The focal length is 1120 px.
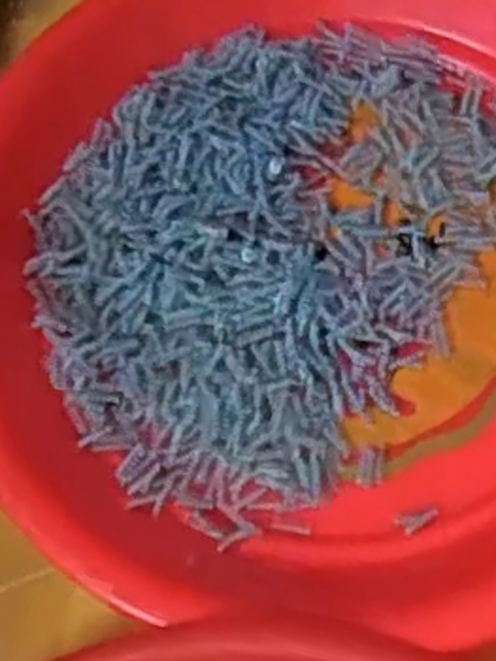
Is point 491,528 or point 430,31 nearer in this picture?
point 491,528

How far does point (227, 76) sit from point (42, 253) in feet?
0.28

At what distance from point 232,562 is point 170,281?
0.279 feet

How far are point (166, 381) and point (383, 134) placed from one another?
0.11 meters

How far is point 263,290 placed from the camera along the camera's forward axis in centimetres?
33.2

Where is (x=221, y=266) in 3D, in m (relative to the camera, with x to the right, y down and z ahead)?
(-0.008, -0.019, 0.335)

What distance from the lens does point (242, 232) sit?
0.34 m

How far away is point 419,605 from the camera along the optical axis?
0.956 ft

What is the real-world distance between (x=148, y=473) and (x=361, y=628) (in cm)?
7.6

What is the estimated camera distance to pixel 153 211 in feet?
1.14

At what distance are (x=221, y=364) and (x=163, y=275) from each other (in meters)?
0.03

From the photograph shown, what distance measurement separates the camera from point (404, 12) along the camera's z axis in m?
0.37

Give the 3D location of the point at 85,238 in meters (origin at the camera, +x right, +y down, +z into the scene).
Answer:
(-0.050, -0.028, 0.345)

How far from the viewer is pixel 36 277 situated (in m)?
0.34

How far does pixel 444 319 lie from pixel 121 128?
0.12 meters

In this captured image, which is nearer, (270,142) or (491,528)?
(491,528)

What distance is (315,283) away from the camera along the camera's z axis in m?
0.33

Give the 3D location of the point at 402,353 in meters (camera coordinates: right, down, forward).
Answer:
(0.045, 0.007, 0.326)

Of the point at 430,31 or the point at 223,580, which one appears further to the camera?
the point at 430,31

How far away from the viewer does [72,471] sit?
317 millimetres

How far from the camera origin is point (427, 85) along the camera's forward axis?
36.2cm
